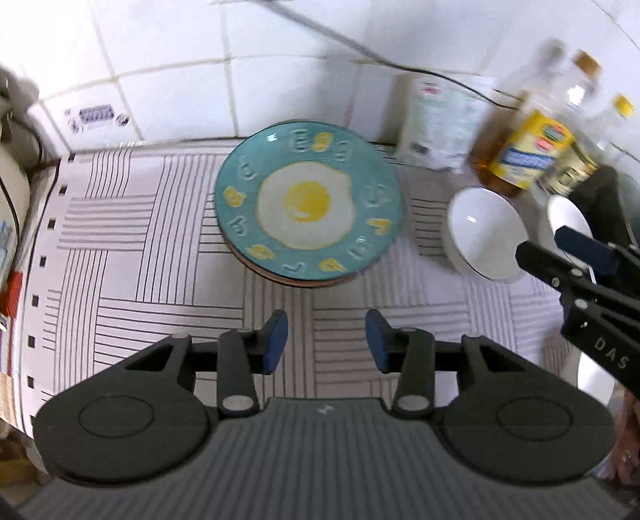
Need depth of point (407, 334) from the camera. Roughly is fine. Estimated at 10 centimeters.
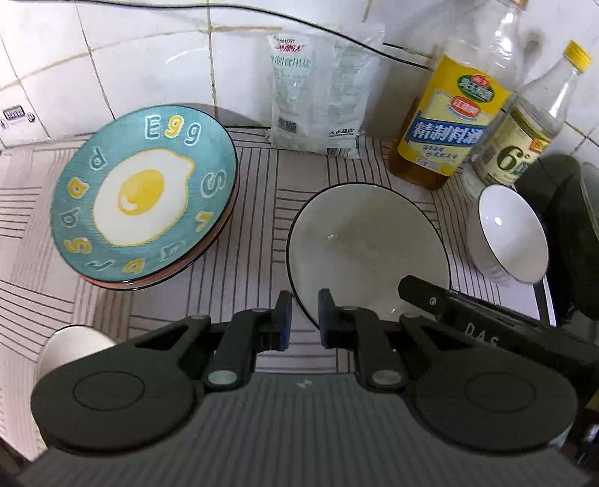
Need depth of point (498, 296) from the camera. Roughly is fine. Estimated at 25 centimeters.
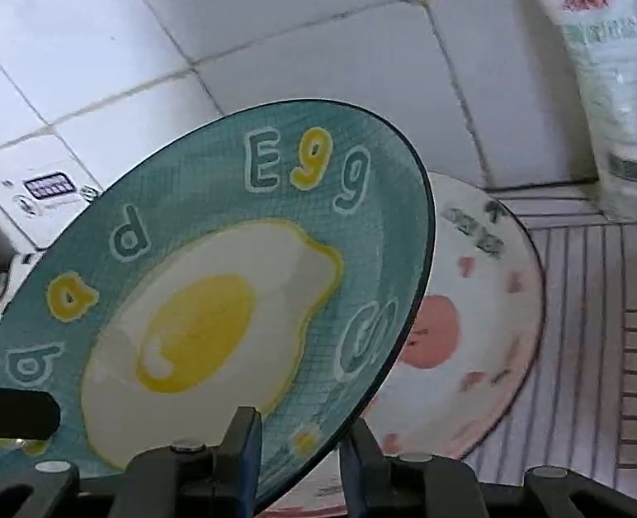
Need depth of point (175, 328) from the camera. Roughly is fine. Estimated at 22 centimeters.
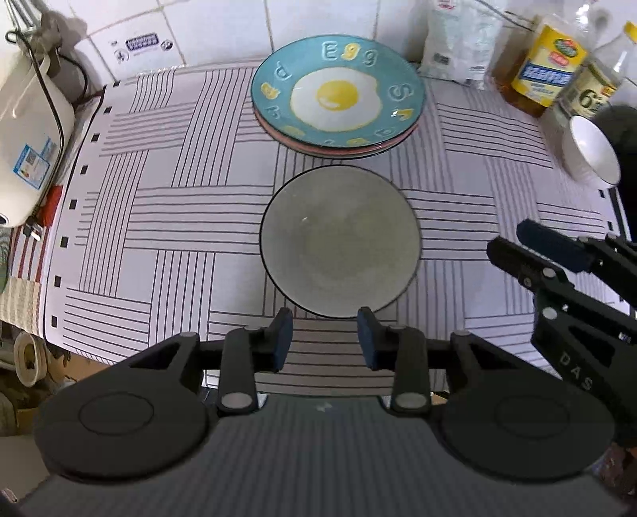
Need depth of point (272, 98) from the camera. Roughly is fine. Estimated at 30 centimeters.
